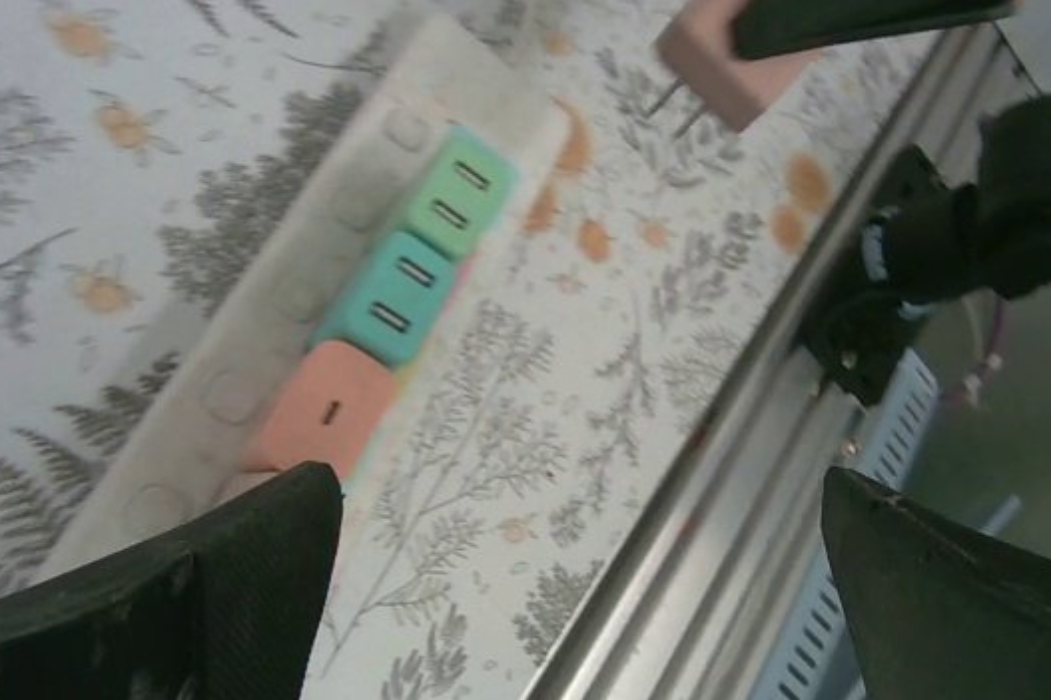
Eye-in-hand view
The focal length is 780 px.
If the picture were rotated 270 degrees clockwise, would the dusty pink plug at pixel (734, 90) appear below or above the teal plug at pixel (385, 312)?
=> Above
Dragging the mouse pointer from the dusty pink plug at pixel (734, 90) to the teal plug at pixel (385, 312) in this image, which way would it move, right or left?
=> Left
